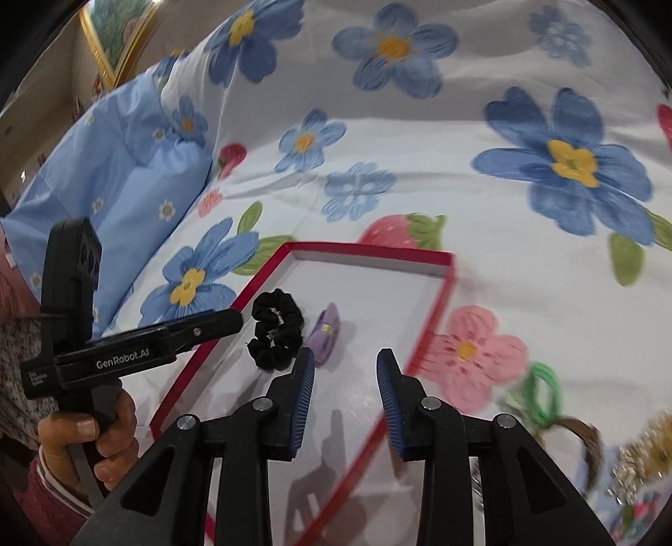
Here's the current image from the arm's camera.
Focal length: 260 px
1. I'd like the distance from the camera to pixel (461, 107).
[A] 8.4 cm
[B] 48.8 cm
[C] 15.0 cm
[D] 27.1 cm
D
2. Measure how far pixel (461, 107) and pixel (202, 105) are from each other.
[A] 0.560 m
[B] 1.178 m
A
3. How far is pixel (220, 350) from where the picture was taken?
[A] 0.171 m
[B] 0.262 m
B
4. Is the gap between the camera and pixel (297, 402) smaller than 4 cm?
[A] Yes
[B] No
B
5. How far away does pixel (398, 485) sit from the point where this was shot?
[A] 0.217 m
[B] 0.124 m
B
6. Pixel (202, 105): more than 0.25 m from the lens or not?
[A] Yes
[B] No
A
